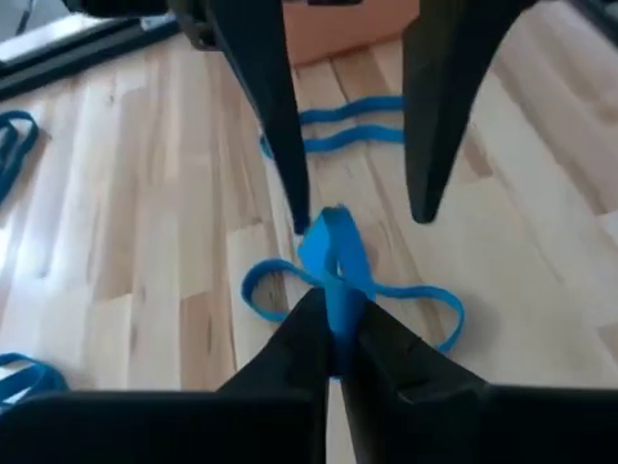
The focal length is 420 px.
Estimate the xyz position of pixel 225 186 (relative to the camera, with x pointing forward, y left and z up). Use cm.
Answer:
(38.6, 7.7, 4.2)

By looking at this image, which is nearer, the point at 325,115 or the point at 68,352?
the point at 68,352

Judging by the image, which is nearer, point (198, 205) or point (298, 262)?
point (298, 262)

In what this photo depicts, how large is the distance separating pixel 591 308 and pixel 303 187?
0.222 m

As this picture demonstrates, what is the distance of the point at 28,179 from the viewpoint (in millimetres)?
469

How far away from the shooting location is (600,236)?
0.906 ft

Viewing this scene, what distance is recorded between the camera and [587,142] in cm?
31.5

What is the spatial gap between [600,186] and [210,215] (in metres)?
0.302

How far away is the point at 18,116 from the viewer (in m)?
0.518

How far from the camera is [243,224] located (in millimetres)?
356

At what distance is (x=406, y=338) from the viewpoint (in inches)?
3.00

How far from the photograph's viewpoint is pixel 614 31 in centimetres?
36.5

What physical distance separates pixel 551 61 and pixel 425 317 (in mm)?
259

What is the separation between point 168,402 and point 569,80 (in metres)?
0.413

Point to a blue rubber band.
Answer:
(331, 263)

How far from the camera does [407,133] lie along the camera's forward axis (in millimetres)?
147

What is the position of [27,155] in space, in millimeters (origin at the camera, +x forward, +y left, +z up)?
(496, 344, 94)

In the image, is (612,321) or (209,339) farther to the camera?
(209,339)
